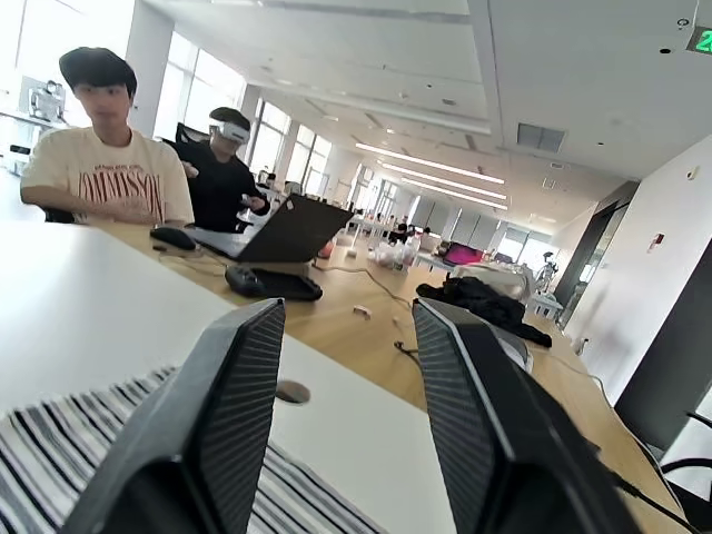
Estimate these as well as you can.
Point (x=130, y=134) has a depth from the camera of 1.060 metres.
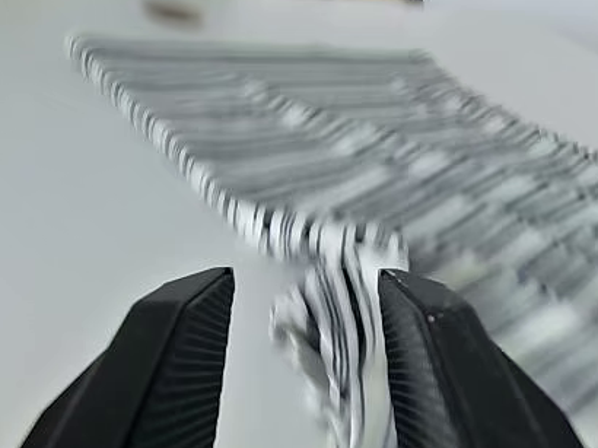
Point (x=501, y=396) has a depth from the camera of 0.056 metres.
